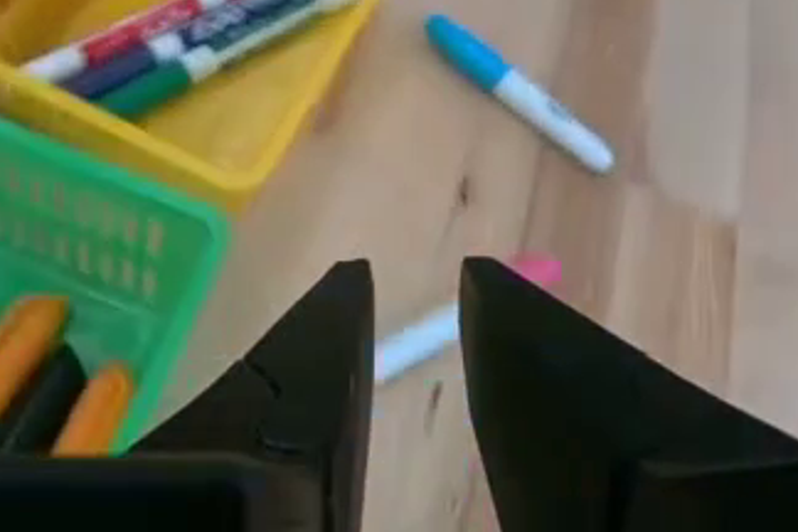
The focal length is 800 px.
From the tips of the fingers, how far forward along the approach axis is the pink-capped marker located at [412, 346]? Reply in plain English.
0.121 m more.
Up or down, and how much, to bring the fingers in line with the pink-capped marker located at [412, 346] in the wrist camera picture? Reply in plain English.
Shift 0.086 m down to line up.
